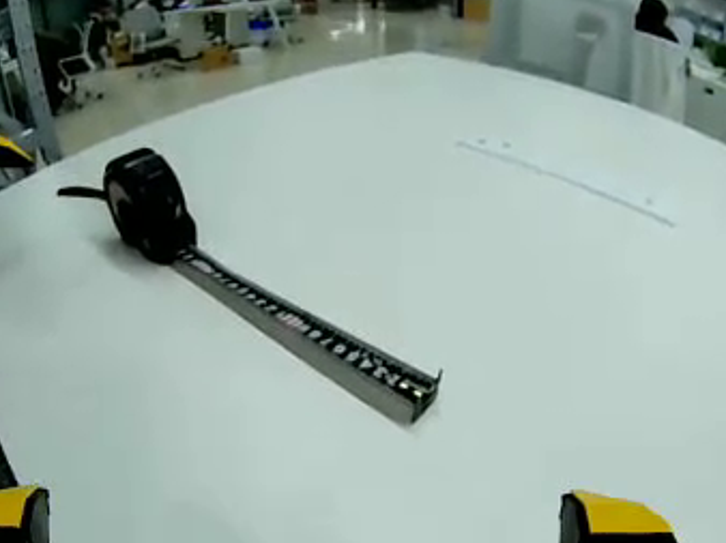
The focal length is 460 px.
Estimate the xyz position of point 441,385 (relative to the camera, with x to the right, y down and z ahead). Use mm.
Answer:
(45, 64, 249)

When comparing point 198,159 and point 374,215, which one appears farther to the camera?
point 198,159

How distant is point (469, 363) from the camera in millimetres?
262

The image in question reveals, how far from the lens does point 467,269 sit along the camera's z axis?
333 millimetres

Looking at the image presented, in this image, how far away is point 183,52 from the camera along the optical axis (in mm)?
4286

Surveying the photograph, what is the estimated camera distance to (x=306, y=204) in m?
0.411

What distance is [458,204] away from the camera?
1.334 feet

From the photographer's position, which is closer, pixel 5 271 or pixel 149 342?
pixel 149 342

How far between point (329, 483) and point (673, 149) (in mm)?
693

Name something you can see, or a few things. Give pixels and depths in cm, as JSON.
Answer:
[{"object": "blade", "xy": [312, 333], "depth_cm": 27.5}, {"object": "tape measure", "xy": [147, 200], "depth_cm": 33.0}]

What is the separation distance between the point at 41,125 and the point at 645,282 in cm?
123.7

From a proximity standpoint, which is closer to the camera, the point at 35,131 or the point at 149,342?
the point at 149,342

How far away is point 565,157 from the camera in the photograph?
503 mm

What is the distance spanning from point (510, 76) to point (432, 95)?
256 mm

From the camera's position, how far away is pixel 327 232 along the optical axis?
0.373 meters

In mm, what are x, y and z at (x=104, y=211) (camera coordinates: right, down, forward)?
(-280, -66, 435)

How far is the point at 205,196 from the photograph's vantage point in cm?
43.9

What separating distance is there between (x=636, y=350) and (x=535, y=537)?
0.508 ft
